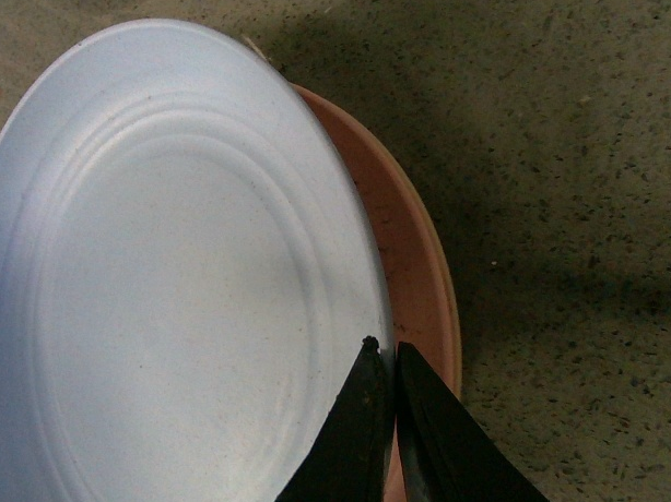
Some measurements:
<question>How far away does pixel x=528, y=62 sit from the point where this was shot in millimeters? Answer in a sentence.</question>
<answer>The distance from the camera to pixel x=528, y=62 is 154mm.</answer>
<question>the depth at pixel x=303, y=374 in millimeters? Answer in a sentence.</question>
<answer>Relative to the camera, pixel x=303, y=374 sits at a depth of 126mm.</answer>
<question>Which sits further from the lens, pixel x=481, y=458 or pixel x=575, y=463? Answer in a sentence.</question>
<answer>Ranking pixel x=575, y=463 and pixel x=481, y=458 by depth, the farther comes out as pixel x=575, y=463.</answer>
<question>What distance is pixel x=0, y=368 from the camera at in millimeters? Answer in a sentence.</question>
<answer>From where the picture was taken, pixel x=0, y=368 is about 191mm away.</answer>
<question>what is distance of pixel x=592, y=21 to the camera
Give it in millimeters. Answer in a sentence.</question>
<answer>The camera depth at pixel x=592, y=21 is 146mm.</answer>
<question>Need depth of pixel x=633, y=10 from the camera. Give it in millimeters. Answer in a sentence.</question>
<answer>From the lens, pixel x=633, y=10 is about 141mm away.</answer>
